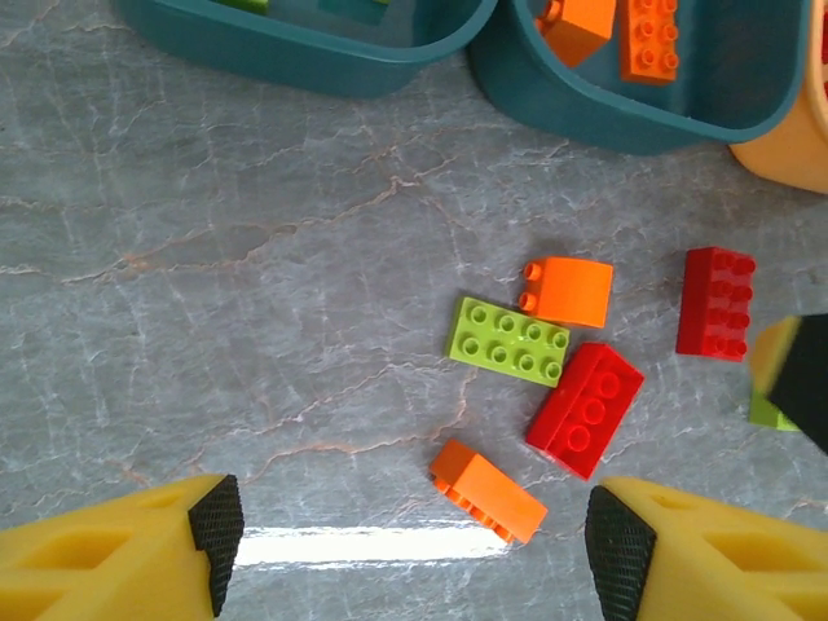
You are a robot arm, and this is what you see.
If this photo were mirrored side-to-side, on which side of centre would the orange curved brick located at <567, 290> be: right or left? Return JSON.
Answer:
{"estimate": "left"}
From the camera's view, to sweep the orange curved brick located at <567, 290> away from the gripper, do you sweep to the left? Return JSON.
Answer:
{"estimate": "no"}
